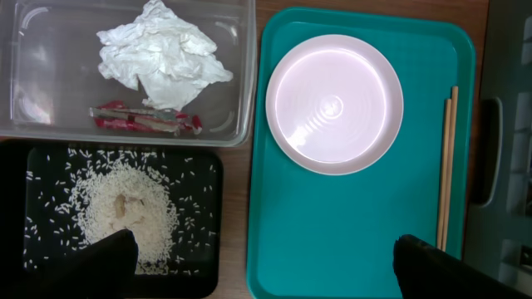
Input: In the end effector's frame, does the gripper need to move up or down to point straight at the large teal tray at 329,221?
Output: Down.
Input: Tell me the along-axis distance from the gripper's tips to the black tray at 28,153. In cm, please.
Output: Roughly 23.9 centimeters.
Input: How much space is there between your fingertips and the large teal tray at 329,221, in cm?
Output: Roughly 30.8 centimeters.
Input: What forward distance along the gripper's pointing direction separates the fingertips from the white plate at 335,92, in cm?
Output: Roughly 30.4 centimeters.
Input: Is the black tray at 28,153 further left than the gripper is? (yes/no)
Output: Yes.
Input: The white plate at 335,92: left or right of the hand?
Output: Right.
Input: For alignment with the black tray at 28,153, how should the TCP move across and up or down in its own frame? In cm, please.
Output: Left by 31.0 centimeters, down by 8.4 centimeters.
